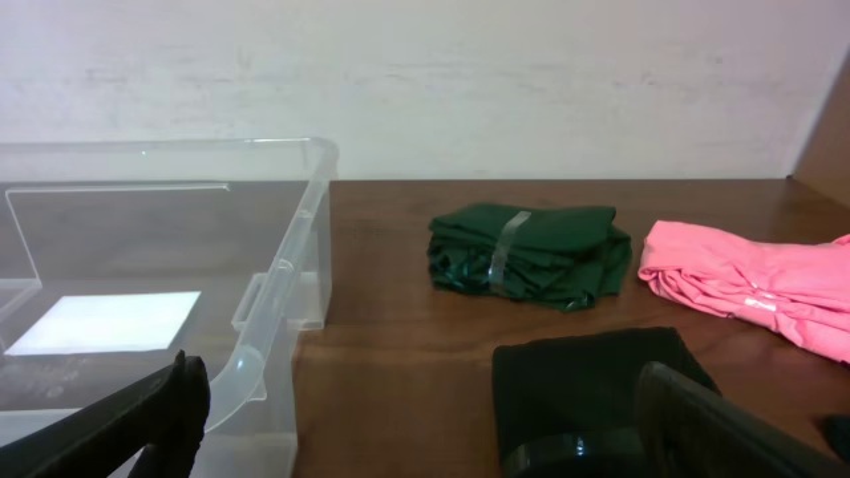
[request] How should I move, left or right, to get my gripper in line with the green garment at (571, 250)?
[reply] right
[request] Is the pink garment at (772, 284) located on the left relative to the gripper in this image? Answer yes or no.
[reply] No
[request] How far must the arm move sideways so the gripper is aligned with the dark garment at (565, 379)? [cm] No need to be exact.
[reply] right by 8
[request] Tell me the distance from the viewpoint to the dark garment at (565, 379). [cm] No need to be exact. Number only.
[reply] 25
[request] How far from the camera would you say the pink garment at (772, 284) is? [cm] No need to be exact. Number only.
[reply] 34
[request] Tell me whether the container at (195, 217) is left or right of the end effector.
[reply] left
